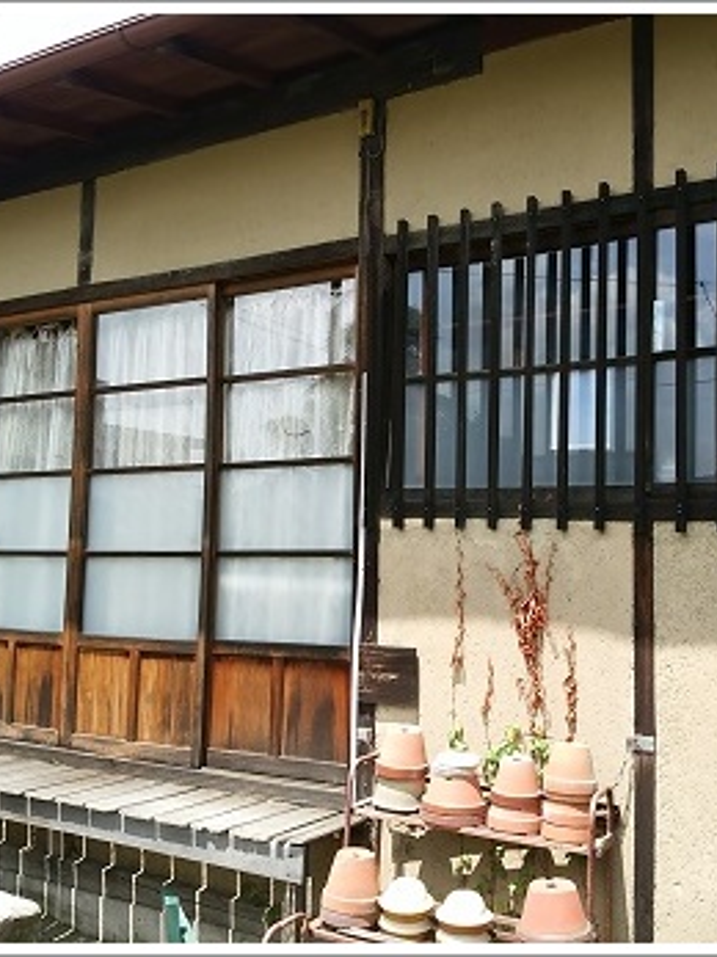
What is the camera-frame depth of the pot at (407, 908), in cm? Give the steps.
Opposite edges: (407, 875), (407, 939)
Physical span parallel to the image plane: about 17.2 cm
Span in pixels = 939 - 875 = 64 px
Focal length: about 950 px
Depth = focal length * physical span / span in pixels = 950 * 17.2 / 64 = 255.3 cm
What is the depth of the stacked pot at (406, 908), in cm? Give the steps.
Opposite edges: (406, 875), (406, 940)
Physical span parallel to the image plane: about 17.3 cm
Span in pixels = 940 - 875 = 65 px
Depth = focal length * physical span / span in pixels = 950 * 17.3 / 65 = 252.8 cm
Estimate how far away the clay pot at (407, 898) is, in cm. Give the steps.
Opposite edges: (377, 902), (437, 902)
Physical span parallel to the image plane: about 15.8 cm
Span in pixels = 437 - 377 = 60 px
Depth = focal length * physical span / span in pixels = 950 * 15.8 / 60 = 250.2 cm
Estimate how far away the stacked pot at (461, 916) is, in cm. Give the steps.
Opposite edges: (434, 917), (494, 917)
Physical span parallel to the image plane: about 15.4 cm
Span in pixels = 494 - 434 = 60 px
Depth = focal length * physical span / span in pixels = 950 * 15.4 / 60 = 243.8 cm
